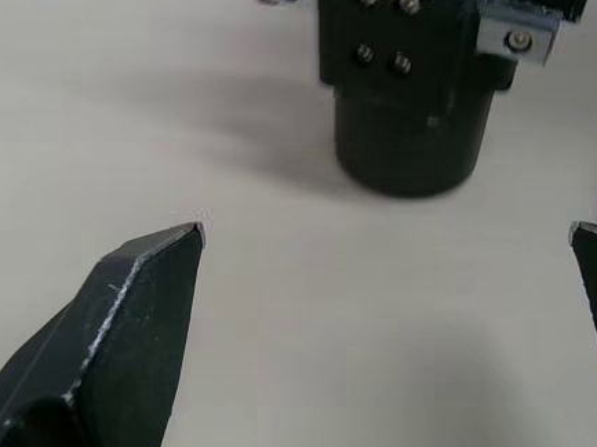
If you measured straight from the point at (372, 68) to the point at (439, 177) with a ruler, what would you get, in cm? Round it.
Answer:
5 centimetres
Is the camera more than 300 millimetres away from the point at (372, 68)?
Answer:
no
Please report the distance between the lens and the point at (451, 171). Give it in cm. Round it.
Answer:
16 centimetres
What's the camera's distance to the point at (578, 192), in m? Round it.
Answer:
0.16 metres
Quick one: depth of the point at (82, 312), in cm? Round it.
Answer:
7 centimetres
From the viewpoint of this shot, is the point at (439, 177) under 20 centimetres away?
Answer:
yes
